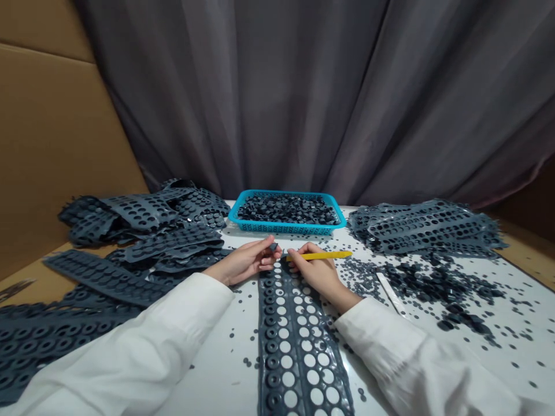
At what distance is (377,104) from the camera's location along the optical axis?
368 millimetres

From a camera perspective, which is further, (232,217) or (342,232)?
(342,232)

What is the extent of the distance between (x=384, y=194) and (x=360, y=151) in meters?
0.233

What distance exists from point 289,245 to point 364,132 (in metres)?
0.387

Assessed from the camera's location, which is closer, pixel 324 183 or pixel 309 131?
pixel 309 131

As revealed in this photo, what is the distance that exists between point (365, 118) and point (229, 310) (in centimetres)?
54.9

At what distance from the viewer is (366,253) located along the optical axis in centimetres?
41.7

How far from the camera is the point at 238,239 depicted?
0.443m

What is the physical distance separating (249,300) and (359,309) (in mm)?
168

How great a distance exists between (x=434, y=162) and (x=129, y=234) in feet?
2.589

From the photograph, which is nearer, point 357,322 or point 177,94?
point 357,322

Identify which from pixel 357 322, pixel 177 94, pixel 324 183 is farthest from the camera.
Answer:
pixel 324 183

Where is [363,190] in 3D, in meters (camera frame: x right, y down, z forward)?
(0.268, -0.074, 0.570)

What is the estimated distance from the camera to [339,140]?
43.2 centimetres

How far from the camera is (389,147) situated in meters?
0.463

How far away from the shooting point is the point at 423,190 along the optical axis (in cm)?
56.6

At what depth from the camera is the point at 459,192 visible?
0.567 metres

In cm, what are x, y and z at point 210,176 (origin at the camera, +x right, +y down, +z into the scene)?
(-21.0, -13.2, 55.8)

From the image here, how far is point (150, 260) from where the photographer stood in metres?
0.355

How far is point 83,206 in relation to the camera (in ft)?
1.307

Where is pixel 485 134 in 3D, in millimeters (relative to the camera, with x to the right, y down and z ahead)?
(492, -233, 431)

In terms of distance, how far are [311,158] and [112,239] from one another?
52.9 centimetres

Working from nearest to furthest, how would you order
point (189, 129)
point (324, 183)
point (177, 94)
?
1. point (177, 94)
2. point (189, 129)
3. point (324, 183)
